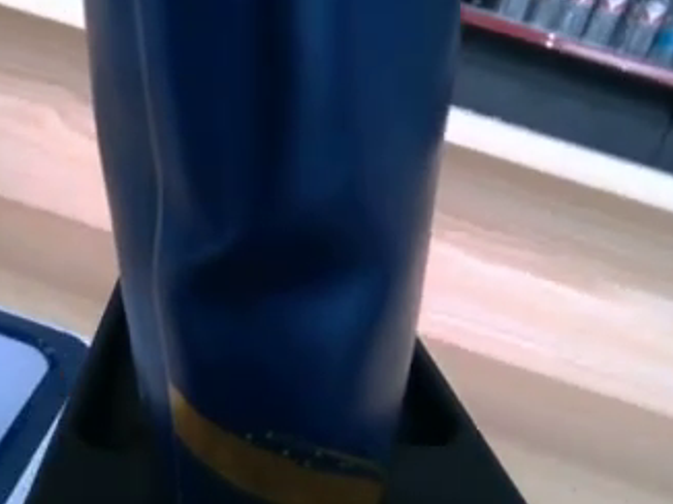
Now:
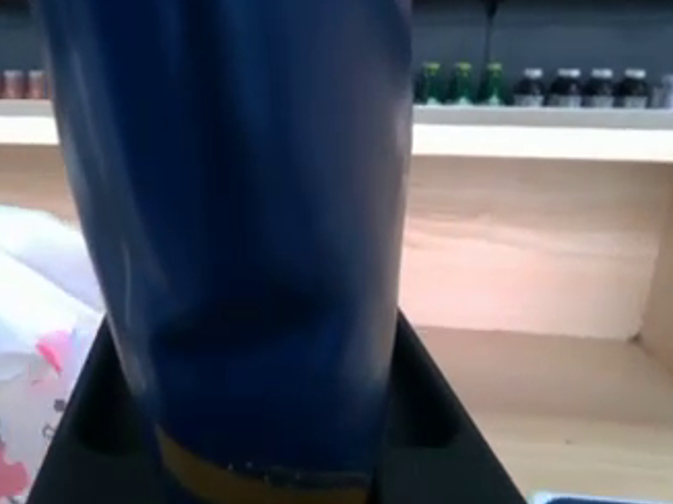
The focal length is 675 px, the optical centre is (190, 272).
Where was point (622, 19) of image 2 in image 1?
[524, 76]
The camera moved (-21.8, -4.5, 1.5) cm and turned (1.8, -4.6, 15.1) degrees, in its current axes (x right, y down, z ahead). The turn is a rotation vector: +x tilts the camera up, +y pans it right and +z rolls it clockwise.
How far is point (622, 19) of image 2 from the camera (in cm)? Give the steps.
Same point in image 1: (524, 76)
Lens distortion: too large to triangulate
Estimated depth ≈ 151.8 cm
